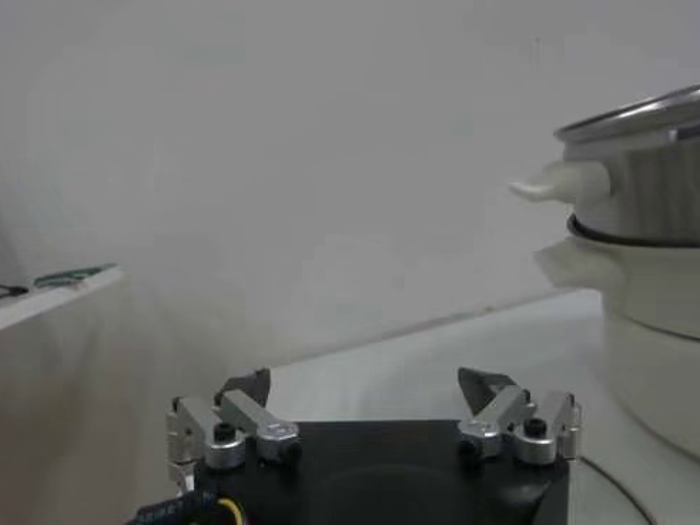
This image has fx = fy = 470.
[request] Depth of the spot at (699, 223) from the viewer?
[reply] 0.240 m.
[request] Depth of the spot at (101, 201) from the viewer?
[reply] 0.679 m.
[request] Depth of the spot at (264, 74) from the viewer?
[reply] 0.618 m.
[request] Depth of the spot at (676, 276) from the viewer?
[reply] 0.260 m.
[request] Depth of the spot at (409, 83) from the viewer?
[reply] 0.601 m.
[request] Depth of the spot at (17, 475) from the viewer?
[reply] 0.797 m.
